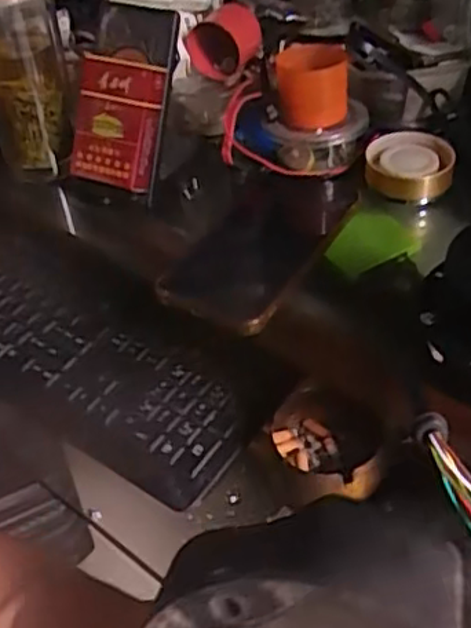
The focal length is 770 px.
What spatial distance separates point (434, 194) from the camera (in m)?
0.56

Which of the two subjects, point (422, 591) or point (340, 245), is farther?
point (340, 245)

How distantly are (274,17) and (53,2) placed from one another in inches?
7.23

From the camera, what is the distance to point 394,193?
56.2 cm

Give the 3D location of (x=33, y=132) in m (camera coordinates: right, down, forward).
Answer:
(-0.157, -0.141, 0.592)

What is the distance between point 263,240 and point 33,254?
0.805 feet

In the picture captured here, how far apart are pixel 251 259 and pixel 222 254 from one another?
0.02 metres

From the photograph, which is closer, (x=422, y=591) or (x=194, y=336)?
(x=422, y=591)

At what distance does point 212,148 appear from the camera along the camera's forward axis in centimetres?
61.9

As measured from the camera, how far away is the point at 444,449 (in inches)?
14.65

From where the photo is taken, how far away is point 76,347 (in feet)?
2.04

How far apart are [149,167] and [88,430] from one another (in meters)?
0.20

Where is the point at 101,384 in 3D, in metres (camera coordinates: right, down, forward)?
(-0.103, 0.054, 0.589)

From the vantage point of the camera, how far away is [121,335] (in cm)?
61.8

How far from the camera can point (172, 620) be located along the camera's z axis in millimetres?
145

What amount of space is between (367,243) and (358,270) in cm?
2.4

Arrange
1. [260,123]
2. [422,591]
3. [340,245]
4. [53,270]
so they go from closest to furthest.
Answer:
[422,591]
[340,245]
[260,123]
[53,270]

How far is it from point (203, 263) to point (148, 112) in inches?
4.55

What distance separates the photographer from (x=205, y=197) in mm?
584

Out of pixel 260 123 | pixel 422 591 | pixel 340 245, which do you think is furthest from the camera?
pixel 260 123

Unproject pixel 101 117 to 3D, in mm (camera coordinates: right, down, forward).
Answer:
(-97, -142, 551)

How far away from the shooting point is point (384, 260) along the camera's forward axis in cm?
55.8
